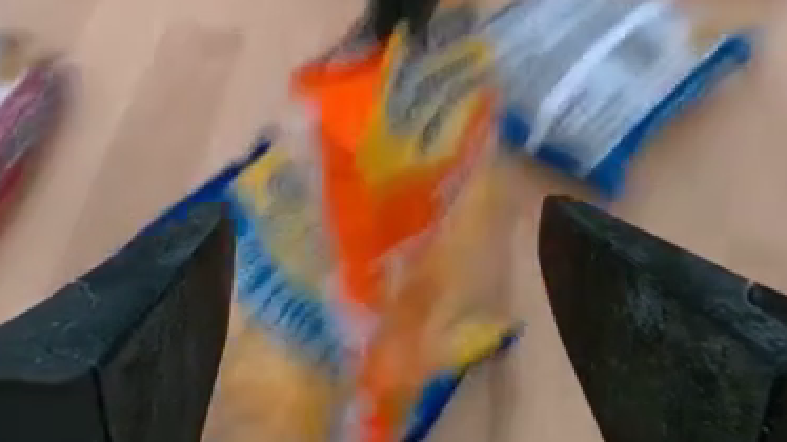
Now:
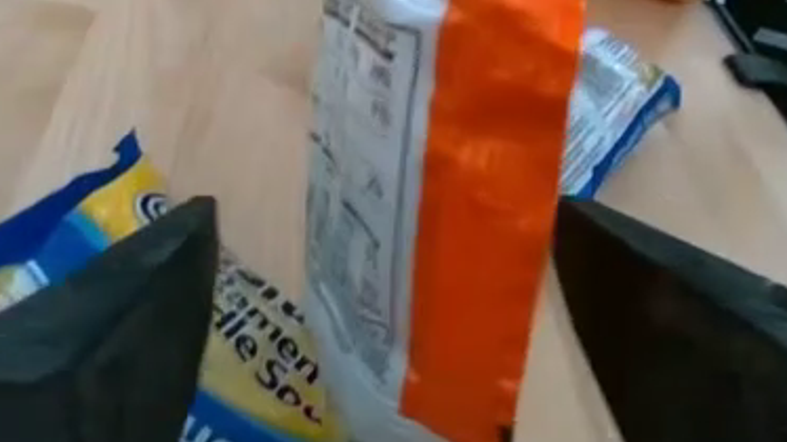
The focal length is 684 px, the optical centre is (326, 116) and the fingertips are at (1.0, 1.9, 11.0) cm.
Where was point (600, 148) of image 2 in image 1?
[636, 115]
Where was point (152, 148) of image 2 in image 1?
[283, 136]
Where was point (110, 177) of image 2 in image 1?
[248, 164]
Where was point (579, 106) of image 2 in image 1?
[613, 82]
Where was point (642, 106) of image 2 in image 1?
[693, 70]
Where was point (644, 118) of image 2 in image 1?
[698, 79]
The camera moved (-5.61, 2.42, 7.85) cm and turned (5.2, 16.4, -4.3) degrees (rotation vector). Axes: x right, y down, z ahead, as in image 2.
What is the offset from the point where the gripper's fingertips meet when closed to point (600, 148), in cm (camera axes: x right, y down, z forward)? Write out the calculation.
Same point in image 1: (636, 115)
Lens distortion: small
Without the rotation = (636, 115) rotated by (-5.2, -16.4, 4.3) degrees = (420, 190)
Shift in x = 420 - 600 = -180 px
Pixels from centre = 420 - 326 = 94 px
Depth = (focal length * move right - pixels from centre * move ahead) / shift = (684 * (-5.61) - 94 * 7.85) / (-180) = (-3837.24 - 737.9) / (-180) = -4575.14 / (-180) = 25.4 cm
Right of the camera = (x - centre x) * depth / focal length = (600 - 326) * 25.4 / 684 = 10.2 cm
Down from the camera = (y - centre y) * depth / focal length = (148 - 116) * 25.4 / 684 = 1.2 cm
From the fingertips = (right, down, depth) - fingertips = (10.2, 1.2, 25.4) - (1.0, 1.9, 11.0) = (9.2, -0.7, 14.4) cm
Between the fingers? no
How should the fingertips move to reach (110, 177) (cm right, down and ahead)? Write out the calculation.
Same point in image 1: (248, 164)
Lens distortion: small
Without the rotation = (248, 164) rotated by (-5.2, -16.4, 4.3) degrees = (29, 219)
Shift in x = 29 - 110 = -81 px
Pixels from centre = 29 - 326 = -297 px
Depth = (focal length * move right - pixels from centre * move ahead) / shift = (684 * (-5.61) - (-297) * 7.85) / (-81) = (-3837.24 - (-2331.45)) / (-81) = -1505.79 / (-81) = 18.6 cm
Right of the camera = (x - centre x) * depth / focal length = (110 - 326) * 18.6 / 684 = -5.9 cm
Down from the camera = (y - centre y) * depth / focal length = (177 - 116) * 18.6 / 684 = 1.7 cm
From the fingertips = (right, down, depth) - fingertips = (-5.9, 1.7, 18.6) - (1.0, 1.9, 11.0) = (-6.9, -0.2, 7.6) cm
Between the fingers? no
